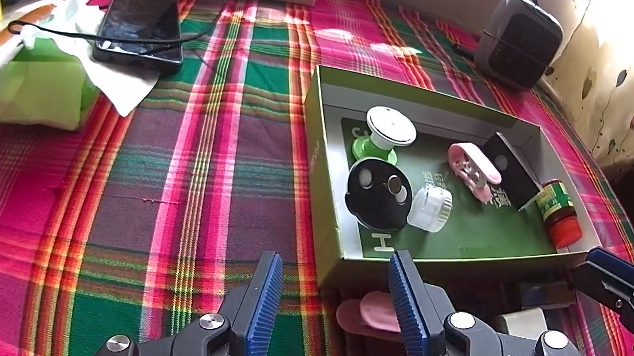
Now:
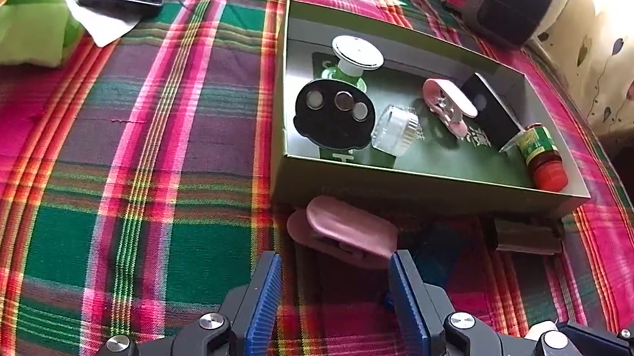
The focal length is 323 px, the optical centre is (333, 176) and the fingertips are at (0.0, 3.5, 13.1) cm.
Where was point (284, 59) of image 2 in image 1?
[324, 135]
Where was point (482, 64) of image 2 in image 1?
[501, 120]
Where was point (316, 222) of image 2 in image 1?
[371, 318]
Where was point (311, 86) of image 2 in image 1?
[360, 167]
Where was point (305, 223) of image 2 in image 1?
[355, 313]
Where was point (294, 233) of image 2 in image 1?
[343, 323]
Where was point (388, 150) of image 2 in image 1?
[424, 227]
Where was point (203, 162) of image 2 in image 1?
[246, 249]
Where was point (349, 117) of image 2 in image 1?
[393, 199]
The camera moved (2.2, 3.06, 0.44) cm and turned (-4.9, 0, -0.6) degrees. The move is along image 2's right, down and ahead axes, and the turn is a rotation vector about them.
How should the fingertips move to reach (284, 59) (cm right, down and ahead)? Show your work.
Match in image 1: (324, 135)
Lens distortion: too large to triangulate
Estimated depth ≈ 16.2 cm
Right of the camera ≈ -2.6 cm
Down from the camera ≈ -6.2 cm
From the fingertips = (right, down, depth) - fingertips = (-2.6, -6.2, 16.2) - (0.0, 3.5, 13.1) = (-2.6, -9.7, 3.1) cm
Would the fingertips close on that exact spot? no
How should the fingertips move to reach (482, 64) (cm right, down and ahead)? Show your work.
Match in image 1: (501, 120)
Lens distortion: too large to triangulate
Estimated depth ≈ 26.7 cm
Right of the camera ≈ 14.1 cm
Down from the camera ≈ -10.6 cm
From the fingertips = (right, down, depth) - fingertips = (14.1, -10.6, 26.7) - (0.0, 3.5, 13.1) = (14.1, -14.1, 13.6) cm
Would the fingertips close on that exact spot? no
